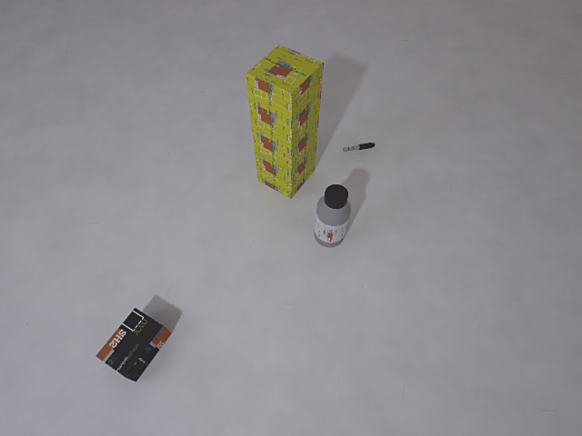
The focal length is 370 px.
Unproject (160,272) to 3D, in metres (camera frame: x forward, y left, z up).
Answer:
(0.518, 0.184, -0.076)

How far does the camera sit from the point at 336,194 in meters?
0.46

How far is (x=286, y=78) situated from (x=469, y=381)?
42.2 cm

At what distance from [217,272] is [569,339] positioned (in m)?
0.47

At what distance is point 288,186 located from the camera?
0.56m

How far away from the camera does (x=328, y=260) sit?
528mm

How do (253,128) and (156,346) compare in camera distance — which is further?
(253,128)

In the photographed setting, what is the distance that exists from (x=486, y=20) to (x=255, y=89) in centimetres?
72.1

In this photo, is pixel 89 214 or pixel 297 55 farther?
pixel 89 214

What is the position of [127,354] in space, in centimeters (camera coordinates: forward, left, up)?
(42.5, 18.9, -15.9)

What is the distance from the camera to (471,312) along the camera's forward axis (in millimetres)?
488

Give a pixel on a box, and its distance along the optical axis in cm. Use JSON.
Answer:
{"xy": [134, 345], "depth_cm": 43.0}

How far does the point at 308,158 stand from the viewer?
0.56 meters

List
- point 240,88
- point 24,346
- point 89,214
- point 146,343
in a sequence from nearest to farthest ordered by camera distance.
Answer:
point 146,343 → point 24,346 → point 89,214 → point 240,88

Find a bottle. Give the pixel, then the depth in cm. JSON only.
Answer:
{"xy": [332, 216], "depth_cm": 47.4}

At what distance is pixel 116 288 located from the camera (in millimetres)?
505

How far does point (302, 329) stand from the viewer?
18.74 inches

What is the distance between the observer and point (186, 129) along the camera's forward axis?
0.67 meters

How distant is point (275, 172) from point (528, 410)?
438 millimetres
